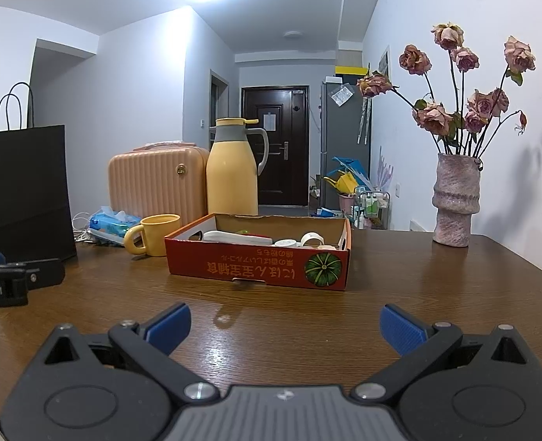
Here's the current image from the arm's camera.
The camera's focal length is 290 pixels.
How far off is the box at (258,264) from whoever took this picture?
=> roughly 18.5 inches
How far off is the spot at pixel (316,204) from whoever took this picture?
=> roughly 157.6 inches
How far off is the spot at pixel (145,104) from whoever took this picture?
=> roughly 111.4 inches
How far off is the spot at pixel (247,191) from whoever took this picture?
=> roughly 29.9 inches
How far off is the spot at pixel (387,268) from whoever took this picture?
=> roughly 21.1 inches
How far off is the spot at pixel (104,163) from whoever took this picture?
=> roughly 120.1 inches
